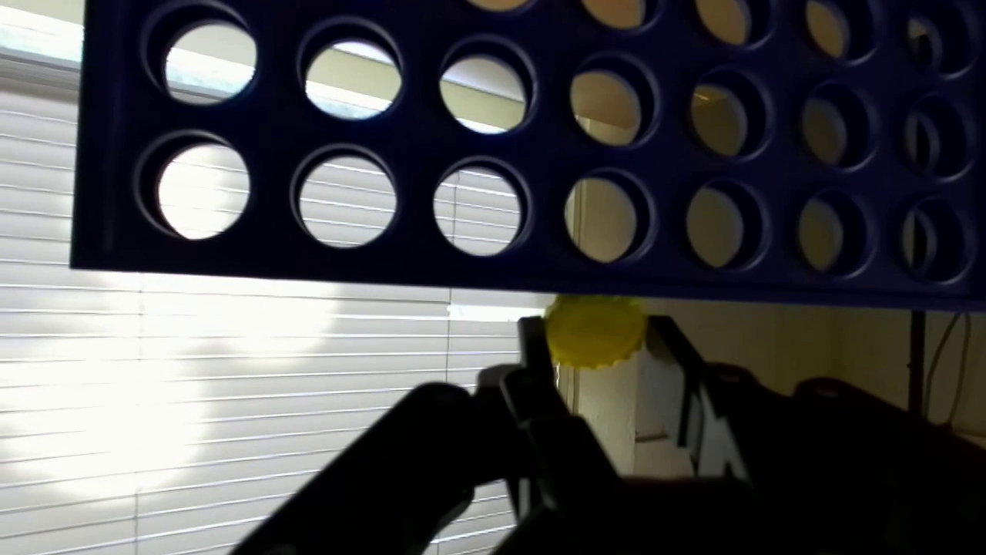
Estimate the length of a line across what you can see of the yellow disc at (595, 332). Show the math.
Actual size ≈ 2.2 cm
Edges: (595, 295), (595, 369)
Size in the image = 369 - 295 = 74 px
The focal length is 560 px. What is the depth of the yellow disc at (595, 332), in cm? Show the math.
Depth = focal length * actual size / size in the image = 560 * 2.2 / 74 = 16.6 cm
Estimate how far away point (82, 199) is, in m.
0.133
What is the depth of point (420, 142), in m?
0.149
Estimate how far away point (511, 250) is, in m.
0.153
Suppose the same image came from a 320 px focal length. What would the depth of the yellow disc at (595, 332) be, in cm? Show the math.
Depth = focal length * actual size / size in the image = 320 * 2.2 / 74 = 9.5 cm
